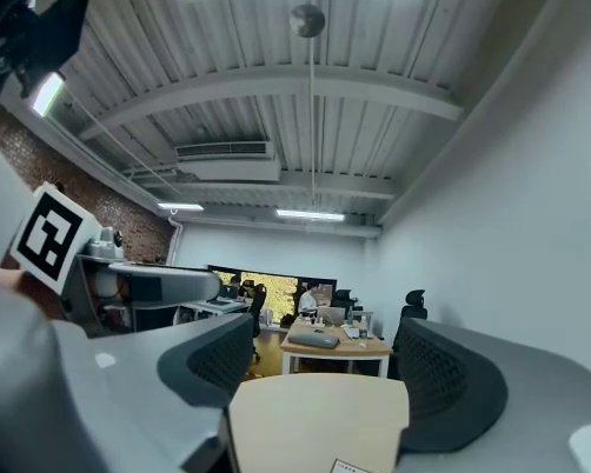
Prompt: what depth is the spot at pixel (483, 159) at
Use feet.
Response: approximately 2.9 ft

Prompt: Find the distance between the spot at pixel (258, 302) and the camera. Use feet.
Response: approximately 8.2 ft

Prompt: Of the spot at pixel (276, 328) and the spot at pixel (484, 285), which sits deeper in the scene?
Response: the spot at pixel (276, 328)

Prompt: Can you measure the spot at pixel (483, 159) to the spot at pixel (258, 302)? Use feet.
Response: approximately 9.9 ft

Prompt: Looking at this photo, what's the depth of the spot at pixel (164, 244)? Use feet.
Response: approximately 15.0 ft

